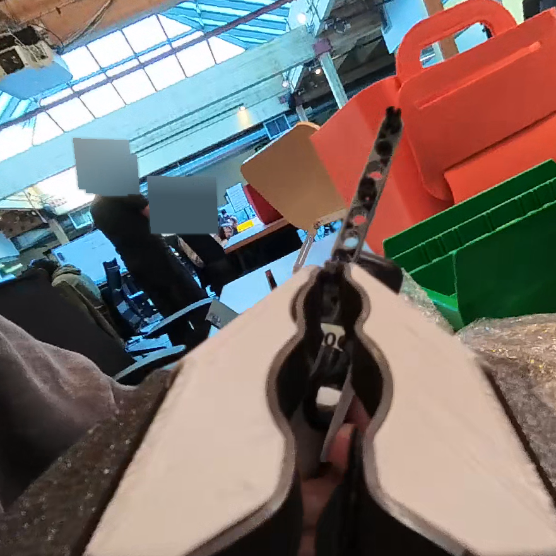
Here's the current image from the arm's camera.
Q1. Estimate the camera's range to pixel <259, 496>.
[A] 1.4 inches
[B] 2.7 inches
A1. [B]

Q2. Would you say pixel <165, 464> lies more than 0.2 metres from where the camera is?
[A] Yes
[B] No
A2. [B]

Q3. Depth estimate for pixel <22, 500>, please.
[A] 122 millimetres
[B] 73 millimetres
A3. [B]

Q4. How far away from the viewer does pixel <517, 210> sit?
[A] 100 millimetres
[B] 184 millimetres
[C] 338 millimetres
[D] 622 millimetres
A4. [D]

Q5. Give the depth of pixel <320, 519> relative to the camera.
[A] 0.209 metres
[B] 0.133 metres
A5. [A]

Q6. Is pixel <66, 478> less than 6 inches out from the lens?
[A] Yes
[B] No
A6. [A]

